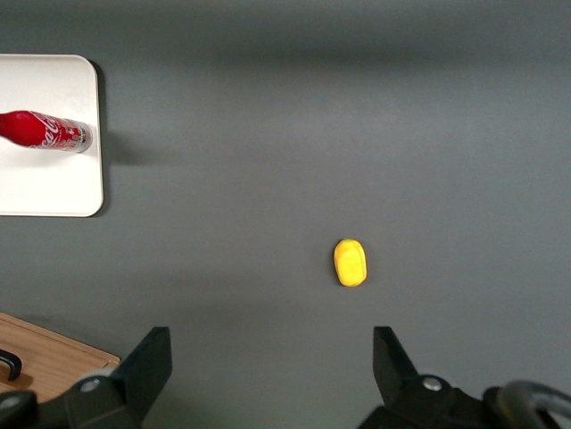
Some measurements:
Checking: how far is the spot at pixel [434, 141] from my camera right now? A rough figure will do. Tell me briefly.
572 mm from the camera.

For this image, determine the depth of the spot at pixel [60, 165]. A rough figure will do. Tell me briefly.
Somewhere near 586 mm.

Please estimate how far the spot at pixel [118, 220] lies from the spot at pixel [420, 342]. A rough figure will do. Tell me briefly.
I'd say 578 mm.

What's the straight distance from the spot at pixel [224, 253] over to the spot at pixel [60, 165]? A rough figure will do. Tell me briefly.
319 mm

What distance is there between the spot at pixel [417, 311] and the spot at pixel [456, 226]? A rough figure will do. Tell me briefly.
My estimate is 163 mm.

Distance of the spot at pixel [224, 253] from the lens? A rough figure will do. Tell me briefly.
Somewhere near 601 mm.

